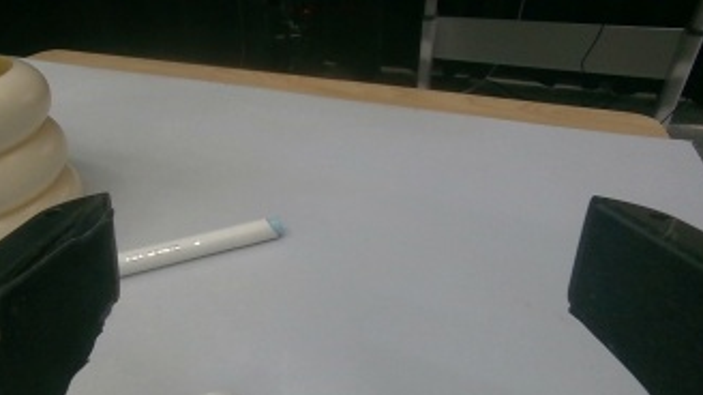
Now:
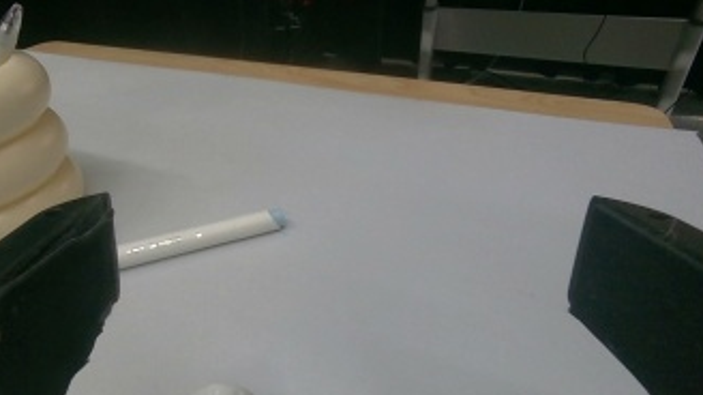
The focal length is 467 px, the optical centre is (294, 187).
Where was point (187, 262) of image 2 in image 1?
[185, 270]
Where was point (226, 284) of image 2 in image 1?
[223, 292]
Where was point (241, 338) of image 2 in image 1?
[238, 346]
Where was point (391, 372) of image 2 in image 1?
[387, 380]
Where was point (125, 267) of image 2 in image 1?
[123, 274]
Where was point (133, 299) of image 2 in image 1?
[131, 307]
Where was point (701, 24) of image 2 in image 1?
[699, 34]
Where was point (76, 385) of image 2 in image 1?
[75, 387]
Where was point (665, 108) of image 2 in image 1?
[663, 117]
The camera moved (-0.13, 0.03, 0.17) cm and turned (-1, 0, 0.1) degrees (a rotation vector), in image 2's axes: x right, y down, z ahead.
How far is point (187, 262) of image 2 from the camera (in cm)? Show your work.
In image 1: (185, 270)
Lens distortion: small
Corrected for the turn = (185, 270) rotated by (1, 0, -0.1) degrees = (185, 262)
Shift in x = 185 - 187 = -2 px, too small to triangulate
Depth by eye ≈ 25.0 cm
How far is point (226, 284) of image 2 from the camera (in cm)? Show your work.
In image 1: (223, 292)
Lens distortion: small
Corrected for the turn = (223, 292) rotated by (1, 0, -0.1) degrees = (223, 284)
Shift in x = 223 - 226 = -3 px, too small to triangulate
Depth by eye ≈ 23.6 cm
